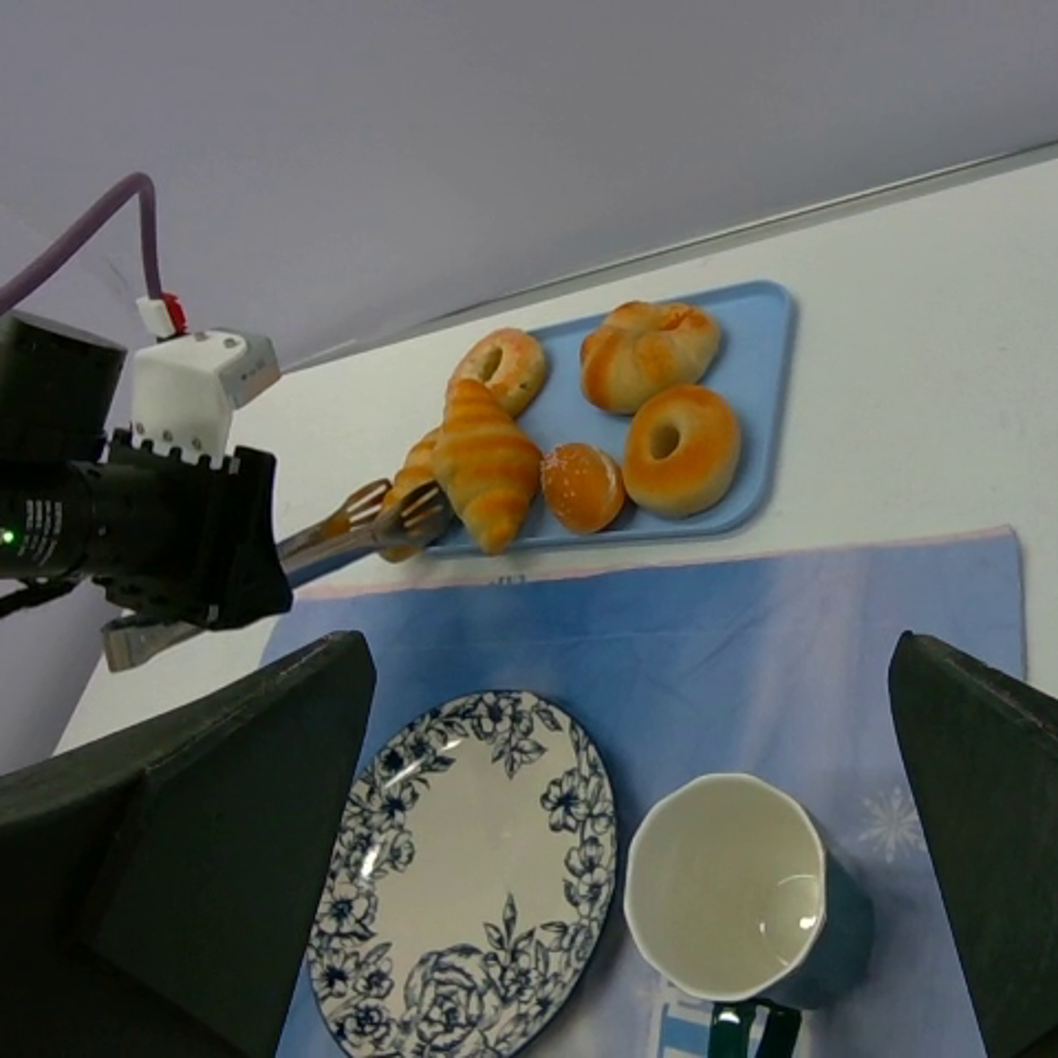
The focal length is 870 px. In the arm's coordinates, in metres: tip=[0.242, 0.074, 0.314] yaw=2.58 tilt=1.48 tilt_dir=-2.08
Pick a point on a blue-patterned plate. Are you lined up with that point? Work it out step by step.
Blue-patterned plate: pixel (468, 893)
Where the gripper would land if lowered straight down: (958, 940)
Gap right in the image ≈ -0.264 m
Gap up in the image ≈ 0.043 m
Image right, in the arm's axes = (cos(yaw), sin(yaw)) = (cos(2.58), sin(2.58)) = (-0.846, 0.533)
Image up, in the arm's axes = (-sin(yaw), cos(yaw)) = (-0.533, -0.846)
Move = gap right · image right + gap up · image up = -0.264 · (-0.846, 0.533) + 0.043 · (-0.533, -0.846) = (0.200, -0.177) m
Target = tip + move = (0.242, 0.074) + (0.200, -0.177) = (0.442, -0.103) m
Length of the move = √(0.200² + (-0.177)²) = 0.267 m
Lined up (within 0.02 m)? 0.267 ≥ 0.02, so no
